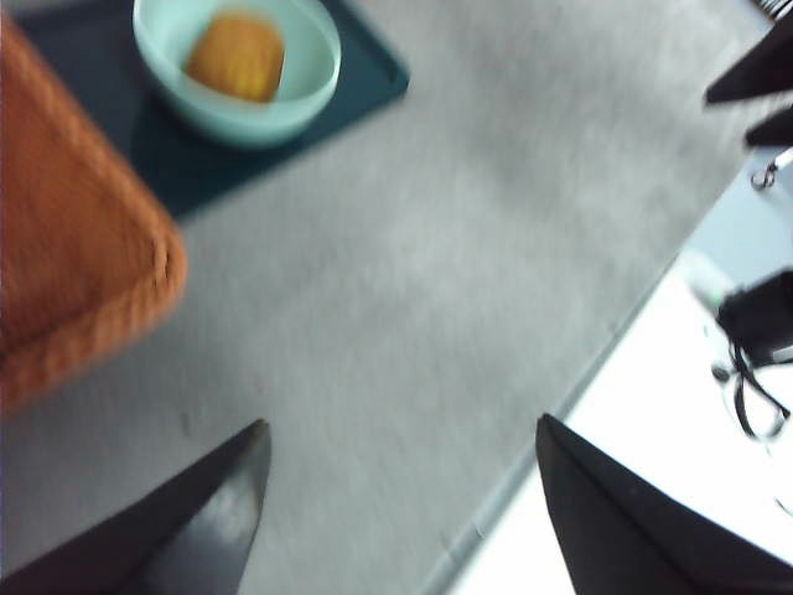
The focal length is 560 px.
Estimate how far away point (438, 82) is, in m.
0.486
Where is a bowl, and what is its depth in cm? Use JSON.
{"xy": [166, 25], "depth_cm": 36.1}
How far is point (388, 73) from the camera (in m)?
0.460
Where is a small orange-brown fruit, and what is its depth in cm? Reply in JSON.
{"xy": [238, 56], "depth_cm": 34.9}
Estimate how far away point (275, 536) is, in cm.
29.2
